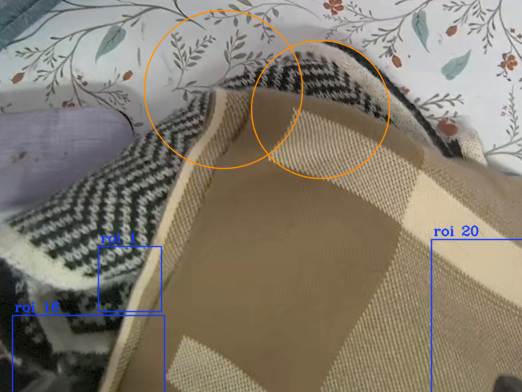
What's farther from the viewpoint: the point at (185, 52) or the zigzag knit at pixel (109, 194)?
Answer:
The point at (185, 52).
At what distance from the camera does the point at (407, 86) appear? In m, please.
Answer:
0.326 m.
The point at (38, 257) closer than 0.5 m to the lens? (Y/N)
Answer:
Y.
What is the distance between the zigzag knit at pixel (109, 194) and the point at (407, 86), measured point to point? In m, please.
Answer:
0.222 m.
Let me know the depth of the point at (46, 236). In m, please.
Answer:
0.227 m.
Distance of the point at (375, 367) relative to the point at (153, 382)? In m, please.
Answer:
0.116 m.
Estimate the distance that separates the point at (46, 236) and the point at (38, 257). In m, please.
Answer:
0.010 m.
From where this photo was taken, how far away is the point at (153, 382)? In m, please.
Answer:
0.250 m.
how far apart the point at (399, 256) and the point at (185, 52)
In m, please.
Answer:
0.217 m.
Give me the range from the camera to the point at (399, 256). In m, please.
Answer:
0.236 m.
